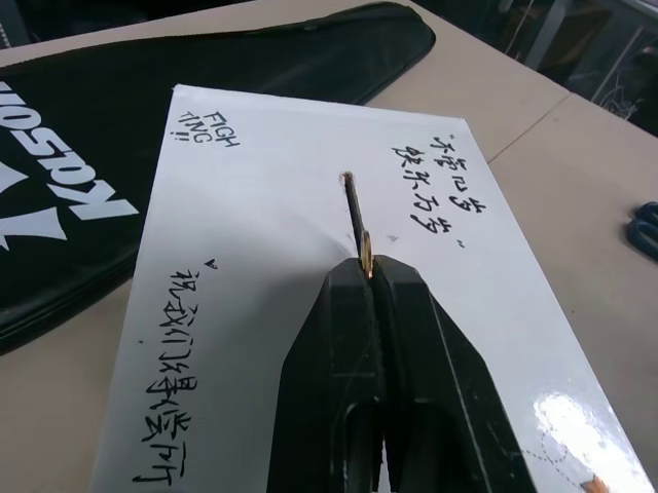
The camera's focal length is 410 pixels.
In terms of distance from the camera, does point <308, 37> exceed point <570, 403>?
yes

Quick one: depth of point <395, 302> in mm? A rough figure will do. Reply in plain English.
73 millimetres.

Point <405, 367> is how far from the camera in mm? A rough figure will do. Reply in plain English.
It's roughly 61 millimetres from the lens.

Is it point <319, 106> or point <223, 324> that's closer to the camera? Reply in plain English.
Point <223, 324>, by the look of it.

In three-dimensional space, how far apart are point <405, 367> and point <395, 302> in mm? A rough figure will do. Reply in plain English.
Looks like 14 millimetres.

